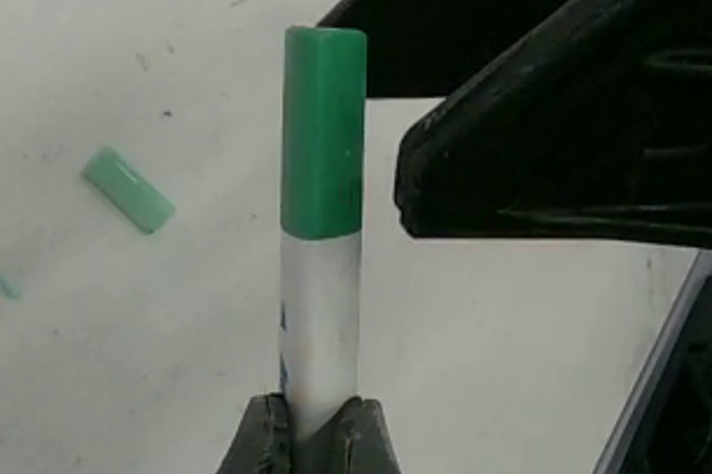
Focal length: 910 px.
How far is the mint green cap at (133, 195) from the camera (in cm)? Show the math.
Actual size ≈ 3.1 cm
Edges: (92, 157), (162, 222)
Size in the image = √((162 - 92)² + (222 - 157)²) = 96 px
Distance from the camera = focal length × actual size / size in the image = 910 × 3.1 / 96 = 29.4 cm
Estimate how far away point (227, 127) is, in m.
0.345
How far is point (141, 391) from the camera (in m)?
0.284
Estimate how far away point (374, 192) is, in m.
0.394
